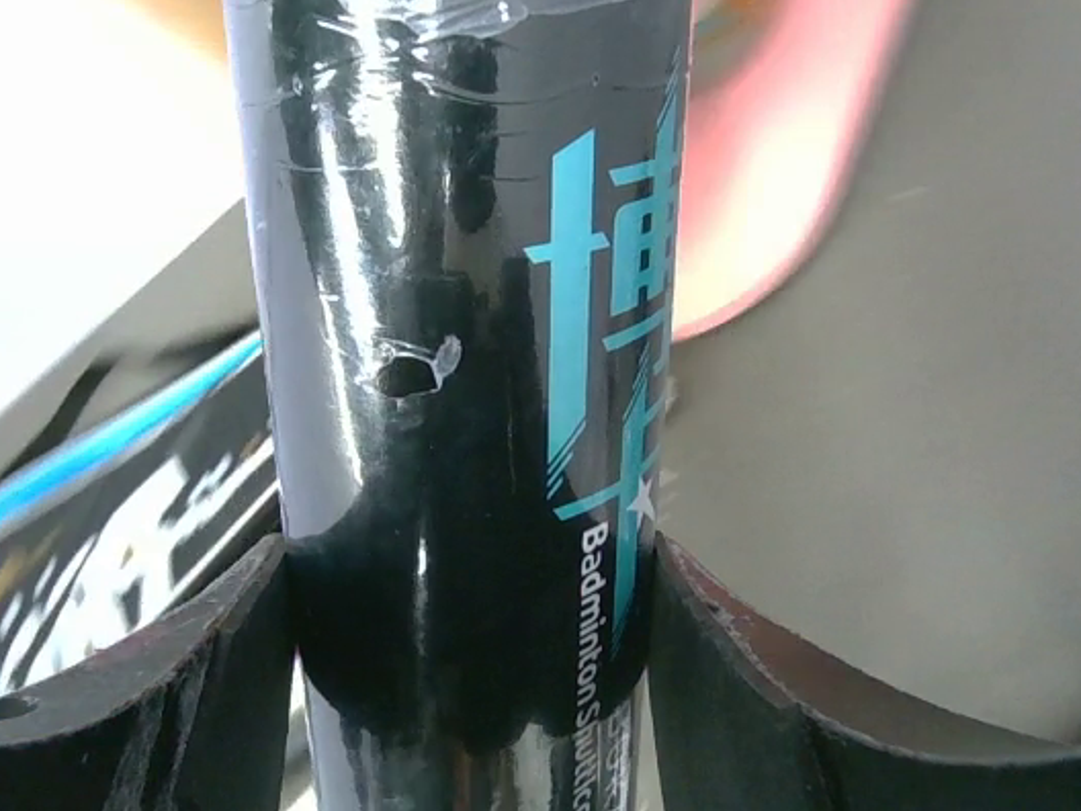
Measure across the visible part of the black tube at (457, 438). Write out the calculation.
Physical span: about 5.4 cm
Edges: (277, 438), (656, 438)
Span in pixels = 656 - 277 = 379 px
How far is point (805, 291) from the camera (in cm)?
37.5
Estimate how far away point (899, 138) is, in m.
0.36
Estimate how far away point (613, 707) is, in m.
0.12
